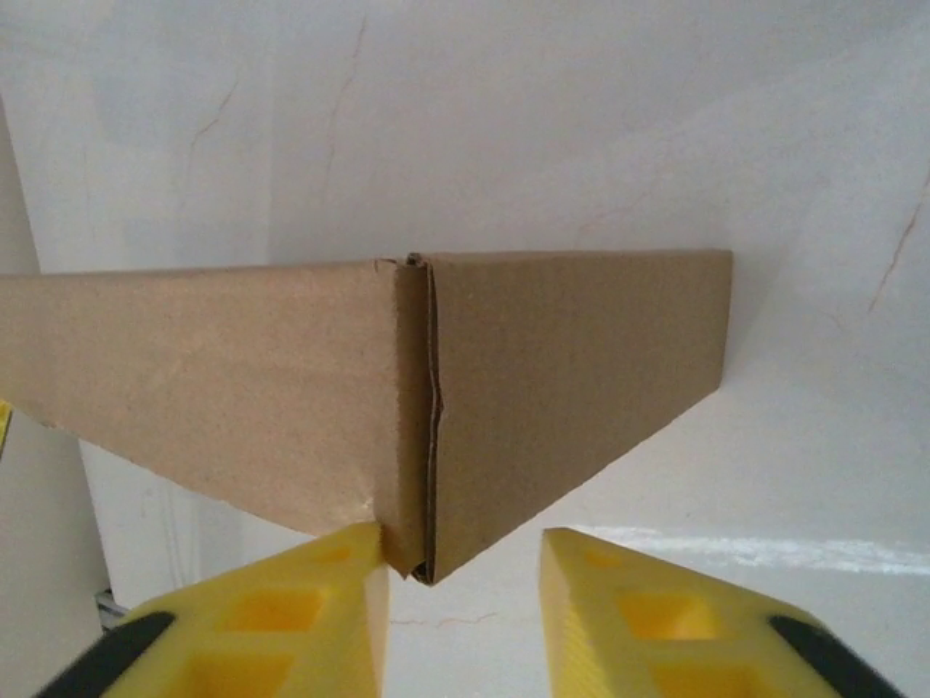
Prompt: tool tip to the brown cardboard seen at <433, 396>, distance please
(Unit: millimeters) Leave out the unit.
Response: 28

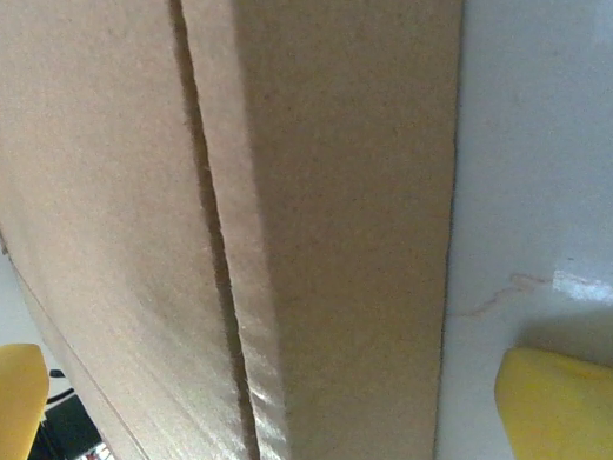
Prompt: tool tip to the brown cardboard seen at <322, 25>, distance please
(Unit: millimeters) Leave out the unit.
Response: 67

